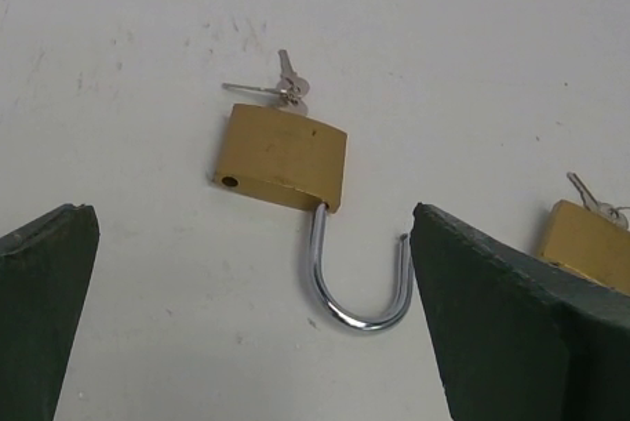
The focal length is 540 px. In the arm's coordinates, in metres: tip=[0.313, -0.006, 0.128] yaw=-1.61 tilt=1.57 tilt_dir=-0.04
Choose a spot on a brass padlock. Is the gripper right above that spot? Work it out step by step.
Brass padlock: pixel (590, 242)
Spot straight below the gripper: (206, 354)
Offset right in the image ≈ 0.200 m
Offset up in the image ≈ 0.067 m
Image right, in the arm's axes = (cos(yaw), sin(yaw)) = (cos(-1.61), sin(-1.61)) = (-0.039, -0.999)
Image up, in the arm's axes = (-sin(yaw), cos(yaw)) = (0.999, -0.039)
Move = offset right × image right + offset up × image up = 0.200 × (-0.039, -0.999) + 0.067 × (0.999, -0.039) = (0.059, -0.202) m
Target = tip + move = (0.313, -0.006) + (0.059, -0.202) = (0.372, -0.208) m
Distance to move = √(0.059² + (-0.202)²) = 0.210 m
Lined up (within 0.02 m)? 0.210 ≥ 0.02, so no
